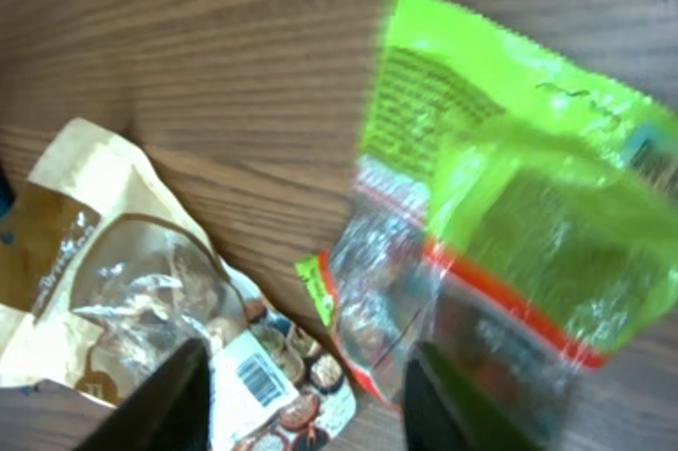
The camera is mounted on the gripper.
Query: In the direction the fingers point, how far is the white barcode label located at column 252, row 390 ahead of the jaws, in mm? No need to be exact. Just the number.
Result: 134
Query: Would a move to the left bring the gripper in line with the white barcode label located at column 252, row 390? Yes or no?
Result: yes
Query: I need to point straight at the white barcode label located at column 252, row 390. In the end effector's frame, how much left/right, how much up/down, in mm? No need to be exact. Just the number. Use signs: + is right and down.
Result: (-26, 145)
